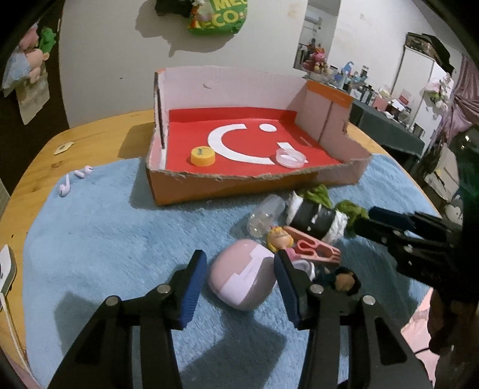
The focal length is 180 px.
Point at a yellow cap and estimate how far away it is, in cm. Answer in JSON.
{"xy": [203, 156], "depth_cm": 20.8}
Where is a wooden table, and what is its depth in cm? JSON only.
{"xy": [99, 131], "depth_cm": 28.5}
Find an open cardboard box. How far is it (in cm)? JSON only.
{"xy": [227, 185], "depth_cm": 16.1}
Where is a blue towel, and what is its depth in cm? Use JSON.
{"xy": [104, 254], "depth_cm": 12.7}
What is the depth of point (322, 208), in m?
0.166
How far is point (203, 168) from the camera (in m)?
0.212
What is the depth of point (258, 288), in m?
0.102
